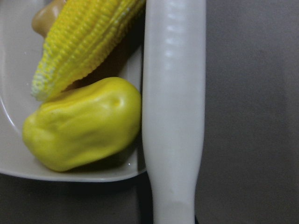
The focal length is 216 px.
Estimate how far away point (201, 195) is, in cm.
19.0
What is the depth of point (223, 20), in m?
0.191
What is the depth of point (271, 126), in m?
0.178
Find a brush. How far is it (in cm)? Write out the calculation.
Pixel: (173, 116)
Edge pixels: (142, 111), (204, 112)
Size in the image = sqrt((204 - 142)**2 + (112 - 111)**2) = 62 px
Physical size ~ 3.8 cm
Distance = focal length * physical size / size in the image = 216 * 3.8 / 62 = 13.2 cm
